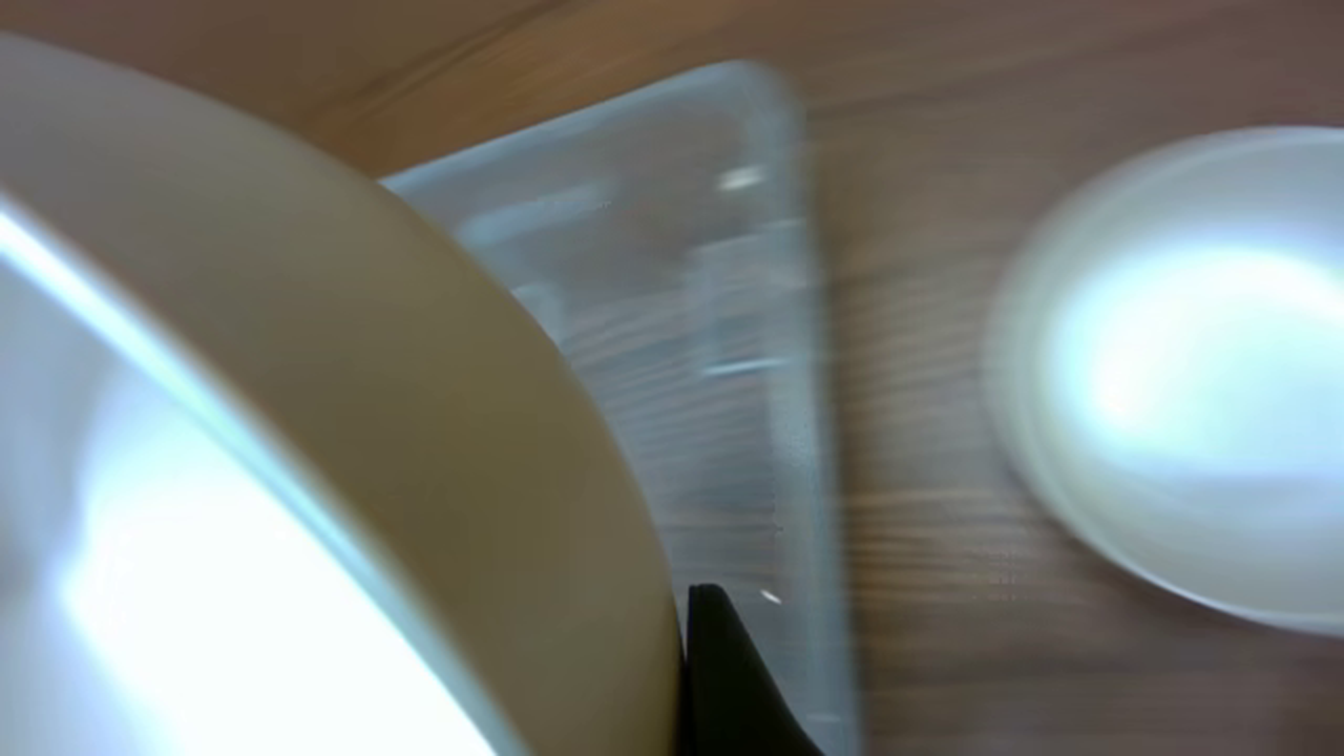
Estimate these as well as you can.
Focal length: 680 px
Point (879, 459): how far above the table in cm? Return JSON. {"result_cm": 0.0}
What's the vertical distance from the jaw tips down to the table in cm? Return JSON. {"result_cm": 26.4}
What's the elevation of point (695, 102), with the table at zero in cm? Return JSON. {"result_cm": 13.3}
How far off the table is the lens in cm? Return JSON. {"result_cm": 35.4}
